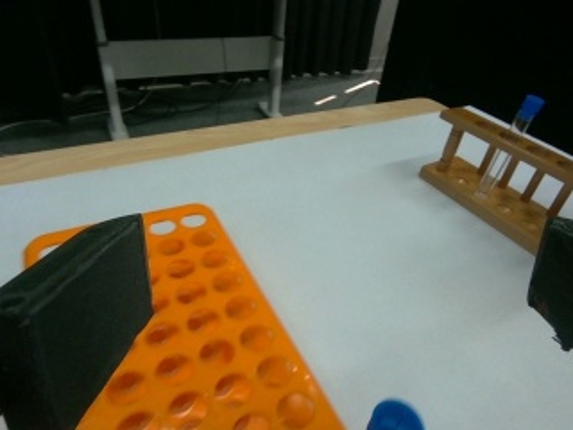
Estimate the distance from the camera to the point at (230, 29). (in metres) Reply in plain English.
2.061 meters.
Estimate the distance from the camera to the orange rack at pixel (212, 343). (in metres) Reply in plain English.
0.211 meters.
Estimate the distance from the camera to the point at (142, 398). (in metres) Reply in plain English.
0.183 meters.
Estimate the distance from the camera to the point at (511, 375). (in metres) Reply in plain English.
0.262 meters.
